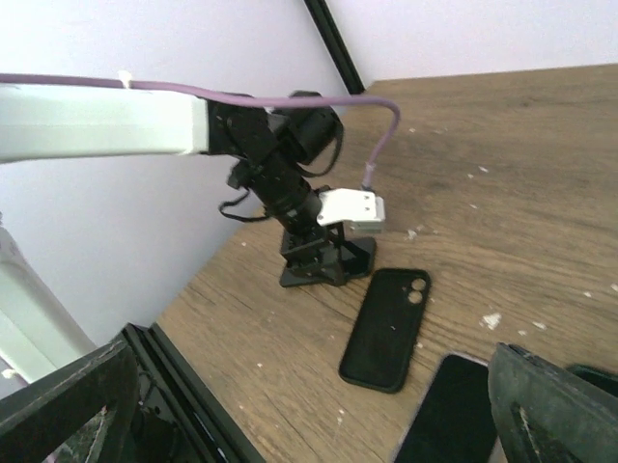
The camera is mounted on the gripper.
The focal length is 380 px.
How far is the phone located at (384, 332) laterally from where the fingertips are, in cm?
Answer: 8.4 to the right
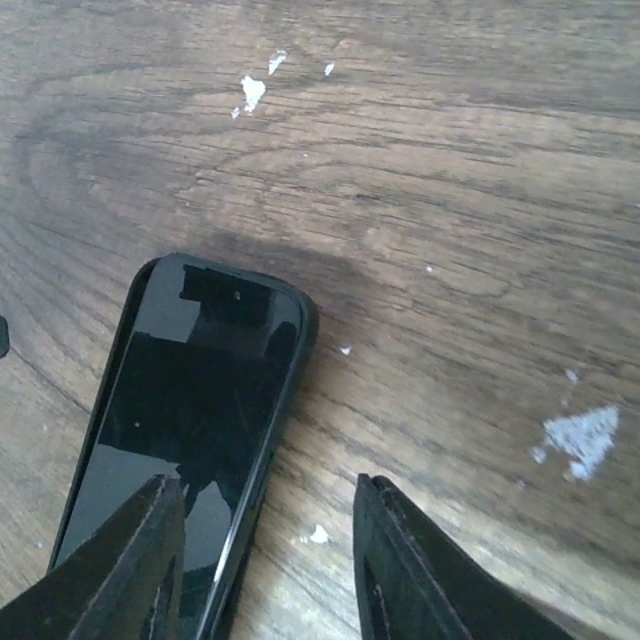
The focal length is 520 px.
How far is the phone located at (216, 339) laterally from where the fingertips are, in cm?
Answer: 1.6 to the left
